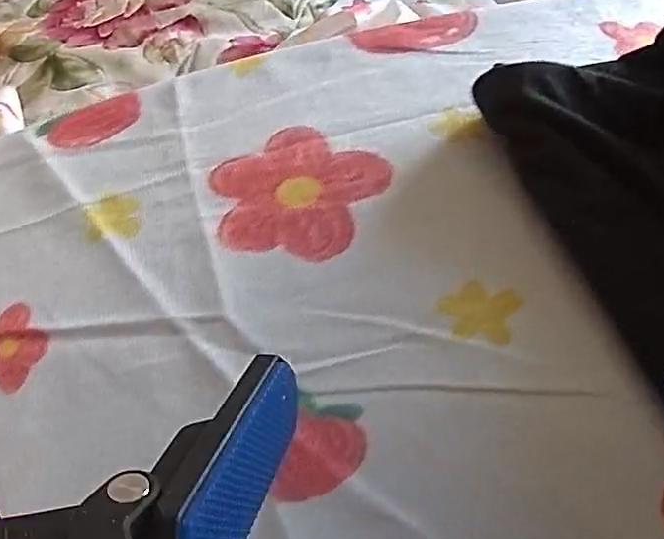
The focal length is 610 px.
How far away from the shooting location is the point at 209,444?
3.61 inches

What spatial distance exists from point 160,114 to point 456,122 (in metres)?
0.127

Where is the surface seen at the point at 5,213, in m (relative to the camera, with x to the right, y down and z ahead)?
(-0.135, -0.019, 0.224)

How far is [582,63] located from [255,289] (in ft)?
0.622

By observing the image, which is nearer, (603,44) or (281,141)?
(281,141)

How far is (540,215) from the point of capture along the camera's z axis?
0.205 metres

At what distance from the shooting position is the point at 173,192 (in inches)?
8.79

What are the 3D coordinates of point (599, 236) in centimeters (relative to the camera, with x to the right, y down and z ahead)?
(8.8, -1.0, 19.0)

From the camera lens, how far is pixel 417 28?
0.285 metres

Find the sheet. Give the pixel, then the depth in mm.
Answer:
(221, 300), 192 mm

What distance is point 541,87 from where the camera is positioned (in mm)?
230

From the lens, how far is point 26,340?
186mm

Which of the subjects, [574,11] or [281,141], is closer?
[281,141]

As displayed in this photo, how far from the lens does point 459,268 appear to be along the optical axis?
0.193 metres

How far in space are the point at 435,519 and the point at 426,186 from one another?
0.118 metres

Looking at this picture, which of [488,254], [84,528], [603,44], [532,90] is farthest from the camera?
[603,44]

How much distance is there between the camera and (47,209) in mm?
223

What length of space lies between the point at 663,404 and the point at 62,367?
182mm
